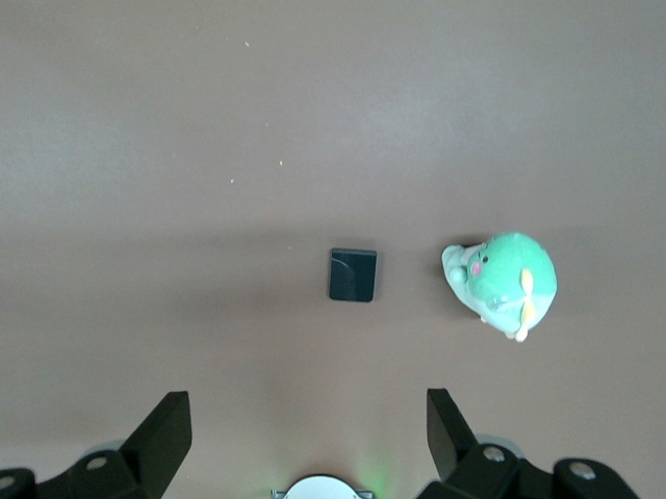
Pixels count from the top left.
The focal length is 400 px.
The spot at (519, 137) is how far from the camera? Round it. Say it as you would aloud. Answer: Sixty centimetres
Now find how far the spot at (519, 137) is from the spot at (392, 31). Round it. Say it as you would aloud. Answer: Twenty-four centimetres
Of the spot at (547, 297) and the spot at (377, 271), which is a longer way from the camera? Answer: The spot at (377, 271)
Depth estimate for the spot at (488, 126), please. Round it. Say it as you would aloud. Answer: Sixty centimetres
